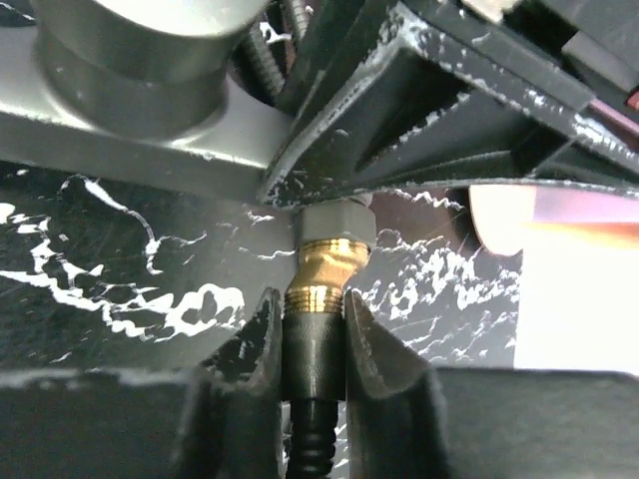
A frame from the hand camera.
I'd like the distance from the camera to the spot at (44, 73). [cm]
Maybe 10.2 cm.
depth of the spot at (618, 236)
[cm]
About 39.4 cm.
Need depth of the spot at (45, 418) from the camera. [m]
It's roughly 0.033 m from the lens.
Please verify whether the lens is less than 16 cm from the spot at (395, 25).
yes
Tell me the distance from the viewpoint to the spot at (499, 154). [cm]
It's 11.5 cm away.
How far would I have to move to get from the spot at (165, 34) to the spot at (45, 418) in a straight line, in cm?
They're about 6.9 cm apart.
